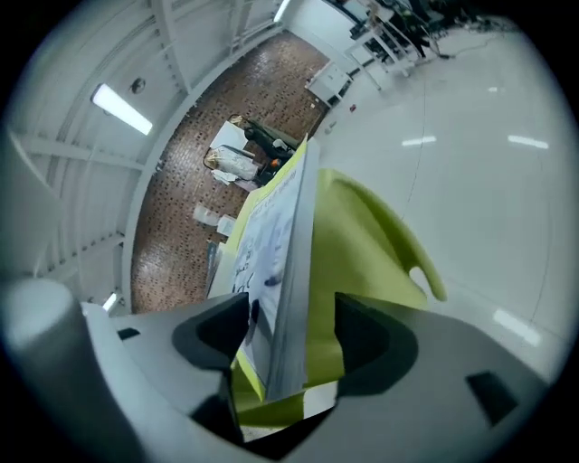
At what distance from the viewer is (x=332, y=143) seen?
1.857 m

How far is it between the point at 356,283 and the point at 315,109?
3841 mm

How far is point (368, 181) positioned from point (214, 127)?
277.8 centimetres

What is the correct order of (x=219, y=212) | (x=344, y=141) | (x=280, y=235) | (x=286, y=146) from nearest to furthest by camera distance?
(x=280, y=235)
(x=344, y=141)
(x=286, y=146)
(x=219, y=212)

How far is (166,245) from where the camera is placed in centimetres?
220.5

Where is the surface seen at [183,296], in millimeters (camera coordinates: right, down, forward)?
(-2443, 1527, 2535)

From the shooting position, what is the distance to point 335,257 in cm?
14.1

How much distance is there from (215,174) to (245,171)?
1.575 ft

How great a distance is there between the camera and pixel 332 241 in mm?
139

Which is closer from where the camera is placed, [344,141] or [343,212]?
[343,212]

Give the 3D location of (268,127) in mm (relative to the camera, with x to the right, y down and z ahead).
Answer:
(-349, -1764, 2001)

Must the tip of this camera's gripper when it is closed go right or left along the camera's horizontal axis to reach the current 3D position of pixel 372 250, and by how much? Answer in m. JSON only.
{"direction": "right", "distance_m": 0.109}

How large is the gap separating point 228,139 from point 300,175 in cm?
243.9

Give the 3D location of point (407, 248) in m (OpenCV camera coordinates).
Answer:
(0.174, 0.026, 0.163)

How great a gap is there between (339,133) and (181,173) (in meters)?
2.815

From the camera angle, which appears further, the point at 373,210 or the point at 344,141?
the point at 344,141

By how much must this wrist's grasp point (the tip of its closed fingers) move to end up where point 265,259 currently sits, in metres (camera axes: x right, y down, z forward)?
(-0.016, -0.025, 0.026)

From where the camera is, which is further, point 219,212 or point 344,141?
point 219,212

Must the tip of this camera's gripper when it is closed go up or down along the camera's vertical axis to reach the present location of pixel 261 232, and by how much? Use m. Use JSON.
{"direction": "up", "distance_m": 0.050}

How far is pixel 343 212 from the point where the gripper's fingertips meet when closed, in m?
0.101

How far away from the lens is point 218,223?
7.509 feet

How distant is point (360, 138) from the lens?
4.362ft

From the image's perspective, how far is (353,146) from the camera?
1408mm

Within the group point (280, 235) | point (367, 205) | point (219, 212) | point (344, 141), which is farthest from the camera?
point (219, 212)

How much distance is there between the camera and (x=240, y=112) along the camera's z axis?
2.137 metres

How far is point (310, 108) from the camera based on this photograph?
2.549 metres

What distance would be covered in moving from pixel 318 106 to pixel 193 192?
3.406 metres
